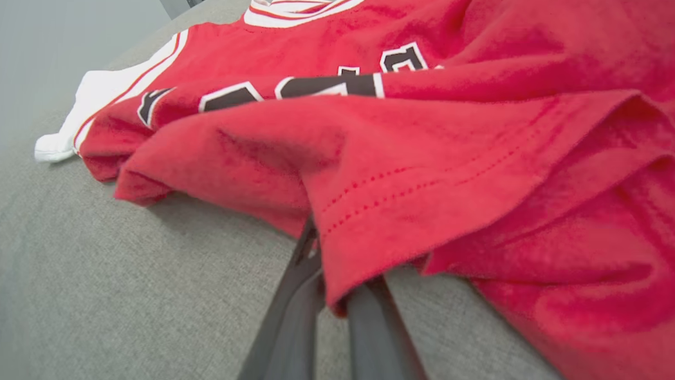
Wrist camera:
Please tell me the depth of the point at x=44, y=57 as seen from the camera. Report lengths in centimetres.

59.3

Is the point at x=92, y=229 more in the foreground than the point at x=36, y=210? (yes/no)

yes

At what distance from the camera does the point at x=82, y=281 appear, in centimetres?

16.4

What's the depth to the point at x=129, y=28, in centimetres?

70.8

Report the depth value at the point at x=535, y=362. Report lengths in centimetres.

9.3

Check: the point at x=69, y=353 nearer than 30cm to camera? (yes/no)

yes

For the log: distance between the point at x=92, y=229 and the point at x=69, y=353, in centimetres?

7.3

